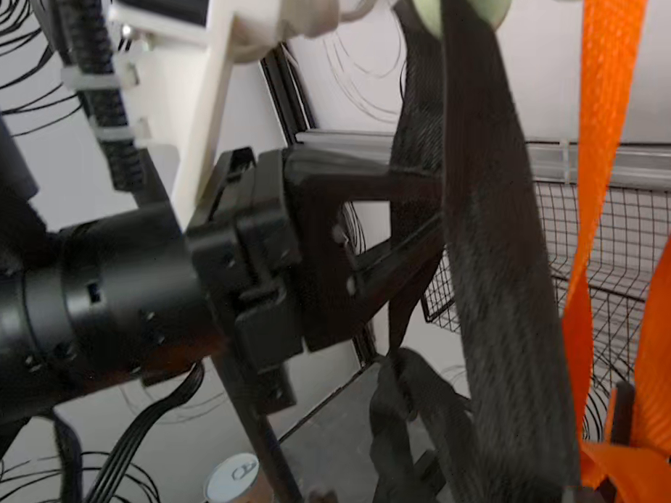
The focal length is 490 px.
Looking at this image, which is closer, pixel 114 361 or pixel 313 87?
pixel 114 361

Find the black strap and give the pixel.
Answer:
[486,254]

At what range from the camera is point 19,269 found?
0.618 feet

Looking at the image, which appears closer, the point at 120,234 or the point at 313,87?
the point at 120,234

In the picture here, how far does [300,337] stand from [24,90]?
24.81 inches

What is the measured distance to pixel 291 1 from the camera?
16.4 centimetres

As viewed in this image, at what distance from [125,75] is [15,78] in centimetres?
57.8

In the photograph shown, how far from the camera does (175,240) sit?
0.18 metres

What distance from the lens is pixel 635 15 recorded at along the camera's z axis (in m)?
0.07

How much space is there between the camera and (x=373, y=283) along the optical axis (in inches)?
7.87

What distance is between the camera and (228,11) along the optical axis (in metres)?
0.16

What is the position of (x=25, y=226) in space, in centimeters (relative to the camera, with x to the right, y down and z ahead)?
(-9.5, -0.8, 18.4)

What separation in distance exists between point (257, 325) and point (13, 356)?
0.08 m

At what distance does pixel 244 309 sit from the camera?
16.2 cm

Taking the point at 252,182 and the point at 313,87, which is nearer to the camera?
the point at 252,182

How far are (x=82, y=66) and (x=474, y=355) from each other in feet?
0.46

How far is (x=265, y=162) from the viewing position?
0.19 metres

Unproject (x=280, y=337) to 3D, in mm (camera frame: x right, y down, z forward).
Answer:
(-15, 25, 163)
